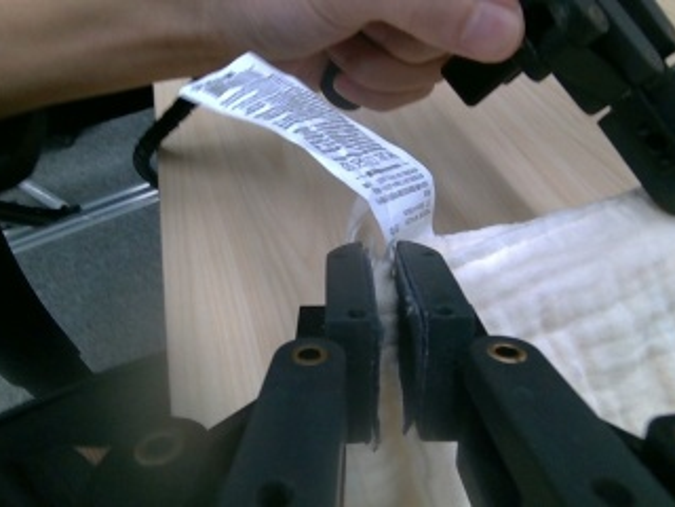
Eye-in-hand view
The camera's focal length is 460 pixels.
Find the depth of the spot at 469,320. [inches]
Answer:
Close to 3.0 inches.
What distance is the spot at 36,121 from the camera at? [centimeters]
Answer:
About 26.5 centimeters from the camera.
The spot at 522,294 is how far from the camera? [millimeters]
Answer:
The camera is 160 millimeters from the spot at 522,294.
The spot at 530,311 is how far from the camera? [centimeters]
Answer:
The depth is 15.6 centimeters.
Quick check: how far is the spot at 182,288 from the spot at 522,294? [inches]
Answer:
roughly 5.9 inches
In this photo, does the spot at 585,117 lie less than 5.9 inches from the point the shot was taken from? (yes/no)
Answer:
no
